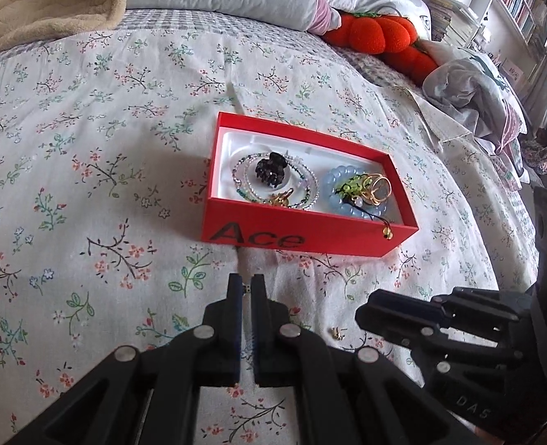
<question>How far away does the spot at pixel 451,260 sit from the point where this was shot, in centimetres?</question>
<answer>27.7 centimetres</answer>
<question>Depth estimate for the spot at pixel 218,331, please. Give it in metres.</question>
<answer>0.078 metres</answer>
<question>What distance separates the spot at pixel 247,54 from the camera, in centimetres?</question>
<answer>34.8 centimetres</answer>
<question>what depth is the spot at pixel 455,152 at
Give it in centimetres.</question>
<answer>44.7 centimetres</answer>
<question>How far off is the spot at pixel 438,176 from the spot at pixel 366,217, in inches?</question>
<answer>11.6 inches</answer>
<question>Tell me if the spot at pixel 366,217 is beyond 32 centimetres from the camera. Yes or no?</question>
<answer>no</answer>
